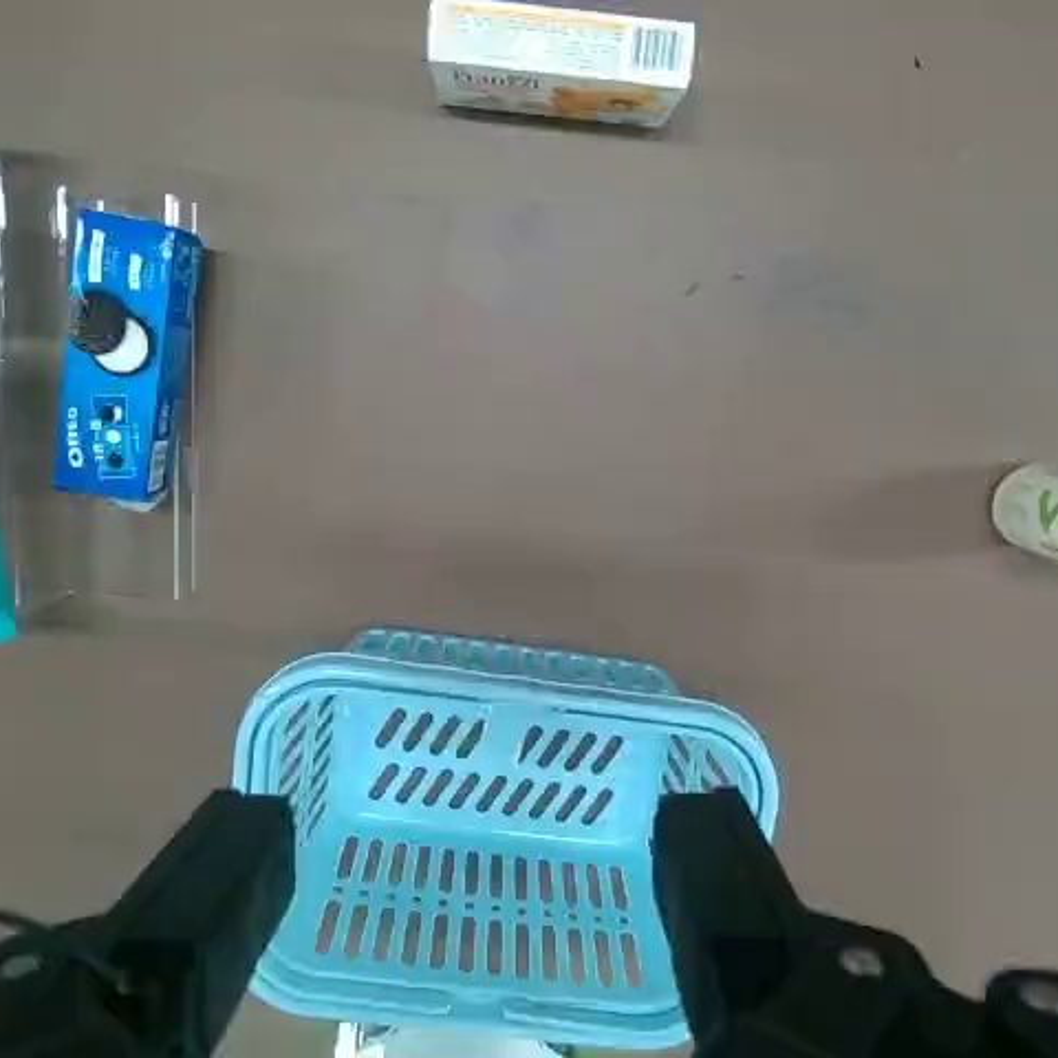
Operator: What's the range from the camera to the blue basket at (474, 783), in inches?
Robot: 27.1 inches
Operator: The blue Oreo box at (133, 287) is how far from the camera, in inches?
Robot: 20.6 inches
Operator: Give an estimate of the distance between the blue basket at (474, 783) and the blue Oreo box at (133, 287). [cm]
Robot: 43.8 centimeters
